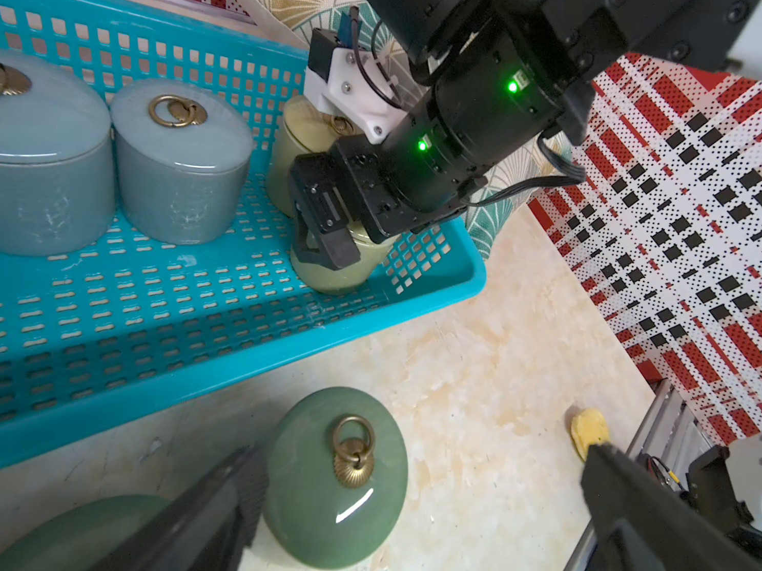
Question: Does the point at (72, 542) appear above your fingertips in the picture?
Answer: no

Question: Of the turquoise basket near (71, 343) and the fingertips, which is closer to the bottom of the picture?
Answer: the fingertips

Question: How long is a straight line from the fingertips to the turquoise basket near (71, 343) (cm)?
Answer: 24.6cm

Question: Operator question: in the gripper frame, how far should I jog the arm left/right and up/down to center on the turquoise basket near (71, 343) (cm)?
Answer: left by 21.6cm, then down by 4.6cm

